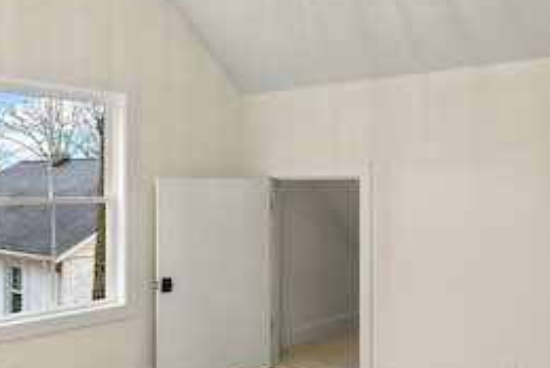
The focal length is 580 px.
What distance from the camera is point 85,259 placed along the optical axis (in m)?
4.19

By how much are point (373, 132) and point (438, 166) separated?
60 cm

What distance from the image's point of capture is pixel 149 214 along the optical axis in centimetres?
436

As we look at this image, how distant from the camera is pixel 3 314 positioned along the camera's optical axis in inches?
150

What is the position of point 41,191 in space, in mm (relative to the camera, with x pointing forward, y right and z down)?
(3989, -1461, 49)

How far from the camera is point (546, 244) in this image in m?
3.21

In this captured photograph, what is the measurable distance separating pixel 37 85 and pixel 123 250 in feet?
4.00

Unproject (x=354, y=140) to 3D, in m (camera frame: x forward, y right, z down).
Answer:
(4.22, 0.61, -0.32)

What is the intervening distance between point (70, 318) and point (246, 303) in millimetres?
1295

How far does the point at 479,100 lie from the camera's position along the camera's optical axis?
11.6 feet

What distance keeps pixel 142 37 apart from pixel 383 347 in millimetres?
2801

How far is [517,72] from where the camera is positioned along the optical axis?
11.0 feet

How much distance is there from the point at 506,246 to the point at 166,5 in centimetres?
299

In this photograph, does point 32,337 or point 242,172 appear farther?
point 242,172

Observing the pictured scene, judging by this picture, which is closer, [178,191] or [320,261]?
[178,191]

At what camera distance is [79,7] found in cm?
403

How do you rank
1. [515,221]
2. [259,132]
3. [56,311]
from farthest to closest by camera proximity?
[259,132], [56,311], [515,221]

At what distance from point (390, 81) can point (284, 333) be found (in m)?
2.59

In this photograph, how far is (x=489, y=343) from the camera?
3.45m

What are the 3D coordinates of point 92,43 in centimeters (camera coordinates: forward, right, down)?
(407, -117, -93)

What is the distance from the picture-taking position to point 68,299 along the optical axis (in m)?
4.10

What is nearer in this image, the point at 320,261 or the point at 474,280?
the point at 474,280

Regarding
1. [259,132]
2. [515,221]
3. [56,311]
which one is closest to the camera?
[515,221]
